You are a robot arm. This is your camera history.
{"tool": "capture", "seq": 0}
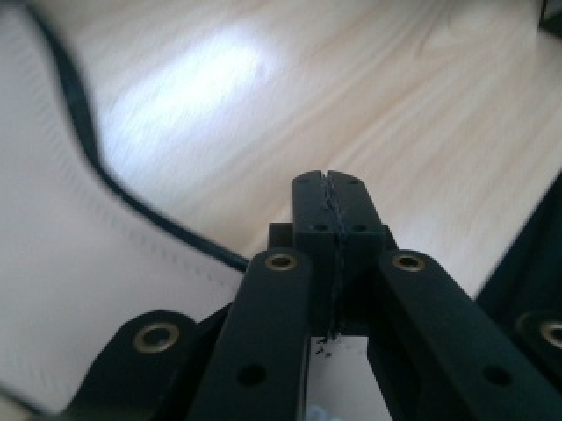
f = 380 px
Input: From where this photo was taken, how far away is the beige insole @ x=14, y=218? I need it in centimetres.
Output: Approximately 11.5 centimetres
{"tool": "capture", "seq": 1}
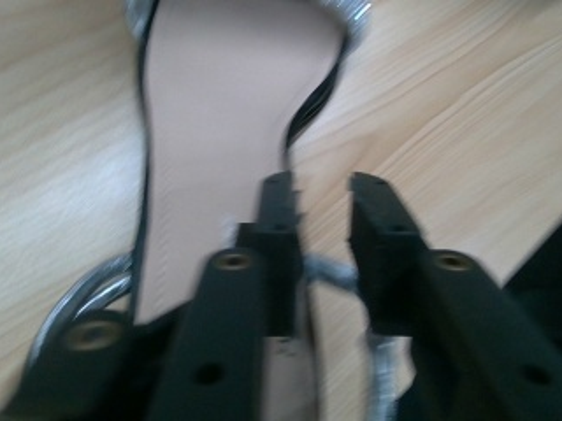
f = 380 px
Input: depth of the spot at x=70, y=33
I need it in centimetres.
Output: Approximately 15.6 centimetres
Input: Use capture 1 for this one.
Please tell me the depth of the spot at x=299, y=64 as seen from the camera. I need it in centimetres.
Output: Approximately 18.2 centimetres
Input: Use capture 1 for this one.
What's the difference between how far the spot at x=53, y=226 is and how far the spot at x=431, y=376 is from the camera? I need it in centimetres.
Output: Approximately 7.3 centimetres
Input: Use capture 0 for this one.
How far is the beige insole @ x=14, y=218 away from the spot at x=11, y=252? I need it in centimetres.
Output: Approximately 1.0 centimetres
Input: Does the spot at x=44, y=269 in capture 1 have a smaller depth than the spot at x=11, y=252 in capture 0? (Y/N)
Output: N
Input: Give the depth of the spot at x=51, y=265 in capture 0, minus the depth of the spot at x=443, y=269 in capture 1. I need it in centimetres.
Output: 4.3 centimetres
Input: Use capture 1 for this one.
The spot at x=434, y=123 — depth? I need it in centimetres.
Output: Approximately 19.8 centimetres
